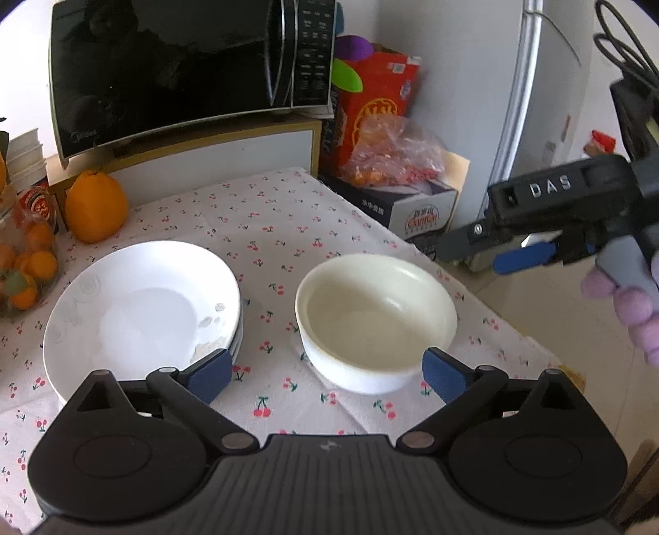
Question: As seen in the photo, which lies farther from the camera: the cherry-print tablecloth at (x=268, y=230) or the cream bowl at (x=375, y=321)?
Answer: The cherry-print tablecloth lies farther out.

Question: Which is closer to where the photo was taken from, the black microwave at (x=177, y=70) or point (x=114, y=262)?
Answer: Looks like point (x=114, y=262).

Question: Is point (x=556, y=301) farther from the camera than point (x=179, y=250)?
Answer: Yes

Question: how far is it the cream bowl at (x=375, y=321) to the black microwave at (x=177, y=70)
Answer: Straight line: 41.5 cm.

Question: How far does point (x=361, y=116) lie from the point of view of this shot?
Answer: Approximately 67.4 cm.

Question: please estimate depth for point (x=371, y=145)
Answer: Estimated at 69.7 cm.

